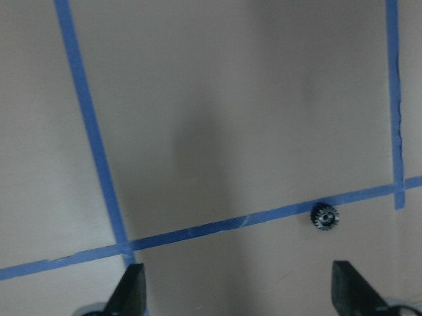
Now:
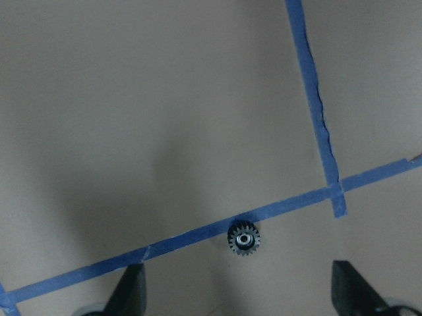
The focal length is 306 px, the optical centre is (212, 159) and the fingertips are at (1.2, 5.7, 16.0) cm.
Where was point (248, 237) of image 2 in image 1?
[329, 216]
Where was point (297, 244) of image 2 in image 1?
[363, 227]
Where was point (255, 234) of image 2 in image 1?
[336, 214]
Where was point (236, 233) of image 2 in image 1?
[322, 212]
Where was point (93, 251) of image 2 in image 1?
[204, 214]
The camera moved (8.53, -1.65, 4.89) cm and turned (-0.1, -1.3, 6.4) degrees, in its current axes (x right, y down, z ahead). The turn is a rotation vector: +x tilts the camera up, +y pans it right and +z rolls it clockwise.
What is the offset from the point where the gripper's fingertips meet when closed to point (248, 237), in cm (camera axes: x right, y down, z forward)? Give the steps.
Match in image 1: (329, 216)
Lens distortion: small
Without the rotation = (329, 216) rotated by (0.1, 1.3, -6.4) degrees = (343, 202)
Shift in x = 343 - 248 = 95 px
Pixels from centre = 343 - 212 = 131 px
Depth = (focal length * move right - pixels from centre * move ahead) / shift = (306 * 8.53 - 131 * 4.89) / 95 = (2610.18 - 640.59) / 95 = 1969.59 / 95 = 20.7 cm
Right of the camera = (x - centre x) * depth / focal length = (248 - 212) * 20.7 / 306 = 2.4 cm
Down from the camera = (y - centre y) * depth / focal length = (237 - 159) * 20.7 / 306 = 5.3 cm
Offset = (right, down, depth) - fingertips = (2.4, 5.3, 20.7) - (1.2, 5.7, 16.0) = (1.2, -0.4, 4.7) cm
If I closed now, would that point be between the fingertips? no
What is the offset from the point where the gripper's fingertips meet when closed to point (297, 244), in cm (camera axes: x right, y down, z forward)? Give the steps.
Match in image 1: (363, 227)
Lens distortion: small
Without the rotation = (363, 227) rotated by (0.1, 1.3, -6.4) degrees = (378, 209)
Shift in x = 378 - 297 = 81 px
Pixels from centre = 378 - 212 = 166 px
Depth = (focal length * move right - pixels from centre * move ahead) / shift = (306 * 8.53 - 166 * 4.89) / 81 = (2610.18 - 811.74) / 81 = 1798.44 / 81 = 22.2 cm
Right of the camera = (x - centre x) * depth / focal length = (297 - 212) * 22.2 / 306 = 6.2 cm
Down from the camera = (y - centre y) * depth / focal length = (244 - 159) * 22.2 / 306 = 6.2 cm
Offset = (right, down, depth) - fingertips = (6.2, 6.2, 22.2) - (1.2, 5.7, 16.0) = (5.0, 0.5, 6.2) cm
If I closed now, would that point be between the fingertips? no
